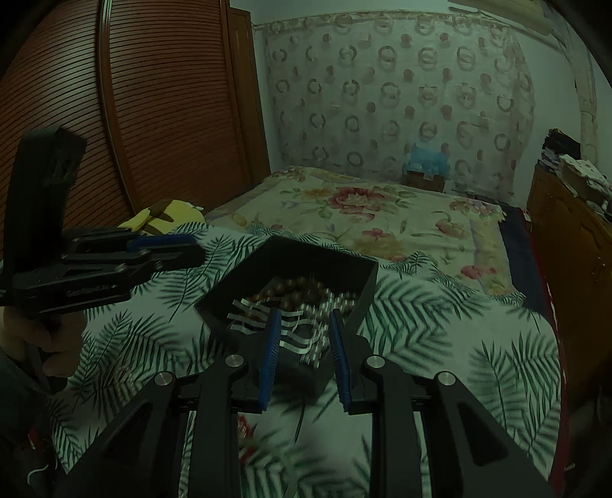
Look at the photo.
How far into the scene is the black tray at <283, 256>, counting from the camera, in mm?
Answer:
277
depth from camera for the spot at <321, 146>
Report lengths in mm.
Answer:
1975
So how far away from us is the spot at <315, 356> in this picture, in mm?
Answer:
202
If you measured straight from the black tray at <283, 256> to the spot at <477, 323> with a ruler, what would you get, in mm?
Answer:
240
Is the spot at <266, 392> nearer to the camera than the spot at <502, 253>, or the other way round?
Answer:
spot at <266, 392>
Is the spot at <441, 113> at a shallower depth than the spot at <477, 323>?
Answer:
No
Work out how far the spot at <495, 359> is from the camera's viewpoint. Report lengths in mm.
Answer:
162
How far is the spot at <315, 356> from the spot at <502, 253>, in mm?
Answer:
919
